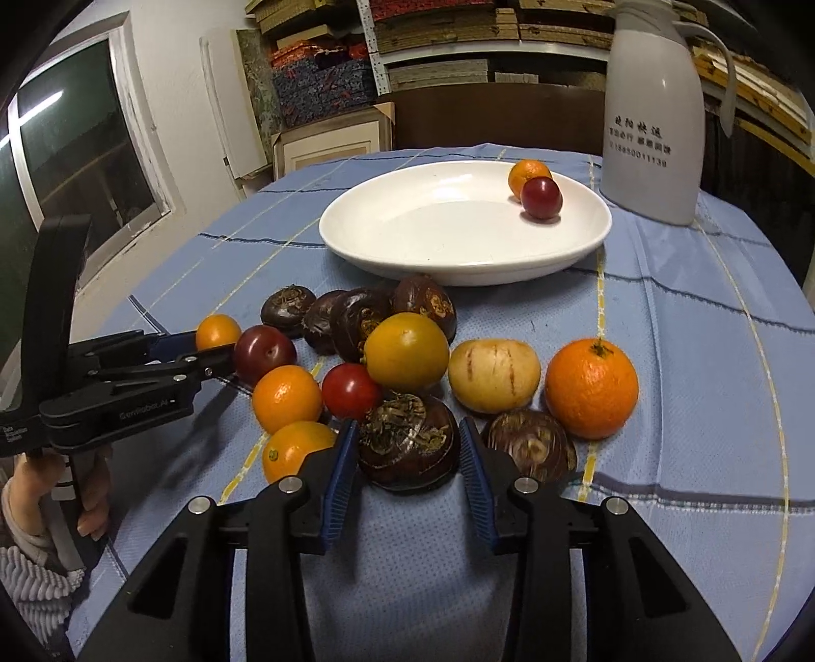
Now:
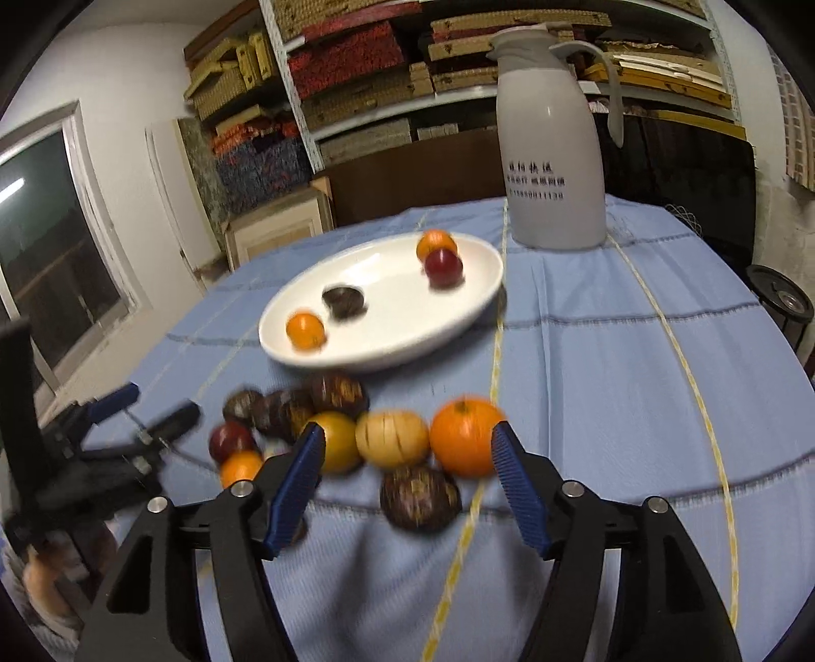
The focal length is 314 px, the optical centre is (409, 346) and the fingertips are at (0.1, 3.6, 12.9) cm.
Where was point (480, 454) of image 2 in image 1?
[616, 407]
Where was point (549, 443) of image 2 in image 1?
[662, 414]
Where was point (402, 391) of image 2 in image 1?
[496, 319]
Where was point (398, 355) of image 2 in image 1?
[491, 277]
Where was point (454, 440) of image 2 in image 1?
[581, 386]
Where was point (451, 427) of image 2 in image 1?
[579, 369]
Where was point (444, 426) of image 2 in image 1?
[568, 367]
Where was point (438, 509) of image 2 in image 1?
[555, 470]
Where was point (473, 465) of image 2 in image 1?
[602, 419]
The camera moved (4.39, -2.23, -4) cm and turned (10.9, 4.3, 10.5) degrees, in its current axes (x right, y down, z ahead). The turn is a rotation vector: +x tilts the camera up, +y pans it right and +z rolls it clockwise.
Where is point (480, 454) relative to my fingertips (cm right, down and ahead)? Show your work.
In image 1: (616, 407)
Lens distortion: too large to triangulate
Depth by eye ≈ 14.6 cm
Right of the camera ≈ 3.5 cm
Down from the camera ≈ 5.3 cm
Offset = (right, down, depth) - fingertips = (3.5, 5.3, 14.6) - (0.1, 3.6, 12.9) = (3.4, 1.7, 1.7) cm
Between the fingers? no
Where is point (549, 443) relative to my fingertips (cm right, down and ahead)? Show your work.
In image 1: (662, 414)
Lens distortion: too large to triangulate
Depth by eye ≈ 16.3 cm
Right of the camera ≈ 8.1 cm
Down from the camera ≈ 5.6 cm
Offset = (right, down, depth) - fingertips = (8.1, 5.6, 16.3) - (0.1, 3.6, 12.9) = (8.0, 2.0, 3.4) cm
Between the fingers? no
